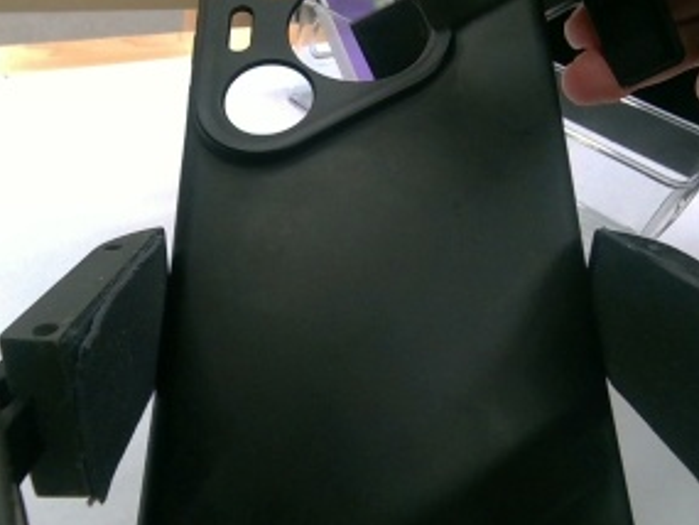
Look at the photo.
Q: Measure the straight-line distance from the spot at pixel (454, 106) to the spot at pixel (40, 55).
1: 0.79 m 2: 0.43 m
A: 2
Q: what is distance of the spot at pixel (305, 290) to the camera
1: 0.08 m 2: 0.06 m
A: 1
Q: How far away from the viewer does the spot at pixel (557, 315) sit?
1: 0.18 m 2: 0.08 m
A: 2
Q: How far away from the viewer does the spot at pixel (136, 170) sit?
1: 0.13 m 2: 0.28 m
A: 2
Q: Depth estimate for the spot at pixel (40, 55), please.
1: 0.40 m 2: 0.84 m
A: 1
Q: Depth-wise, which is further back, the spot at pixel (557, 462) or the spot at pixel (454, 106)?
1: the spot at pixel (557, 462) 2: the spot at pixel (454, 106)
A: 2
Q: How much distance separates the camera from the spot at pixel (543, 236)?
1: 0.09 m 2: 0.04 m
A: 1
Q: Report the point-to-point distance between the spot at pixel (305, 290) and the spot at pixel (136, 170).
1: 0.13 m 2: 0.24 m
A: 2
